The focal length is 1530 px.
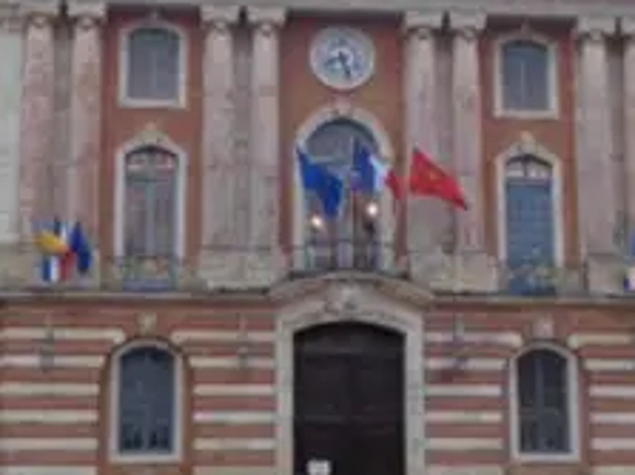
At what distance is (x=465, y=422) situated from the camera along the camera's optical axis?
34.6 m

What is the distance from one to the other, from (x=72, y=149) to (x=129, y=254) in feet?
9.06

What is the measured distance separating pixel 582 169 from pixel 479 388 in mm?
5932

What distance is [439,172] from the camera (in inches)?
1338

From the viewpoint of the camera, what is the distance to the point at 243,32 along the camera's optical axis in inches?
1423

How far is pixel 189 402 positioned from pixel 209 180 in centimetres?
512

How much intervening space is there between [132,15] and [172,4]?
1.05 metres

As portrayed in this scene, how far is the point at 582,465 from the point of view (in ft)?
115

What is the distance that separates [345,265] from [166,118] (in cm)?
551

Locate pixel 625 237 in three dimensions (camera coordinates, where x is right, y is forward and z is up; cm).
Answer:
(724, 3612, 0)

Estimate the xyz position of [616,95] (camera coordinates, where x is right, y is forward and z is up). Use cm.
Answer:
(725, 3712, 346)

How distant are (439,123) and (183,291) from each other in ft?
24.3

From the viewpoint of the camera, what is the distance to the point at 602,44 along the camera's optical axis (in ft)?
121

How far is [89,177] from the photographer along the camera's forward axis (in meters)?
34.8

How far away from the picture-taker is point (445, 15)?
119 ft

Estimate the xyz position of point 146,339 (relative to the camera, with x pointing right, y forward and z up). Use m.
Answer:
(-3.84, 34.22, -2.30)

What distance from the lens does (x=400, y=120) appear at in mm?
36575

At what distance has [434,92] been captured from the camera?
3630 cm
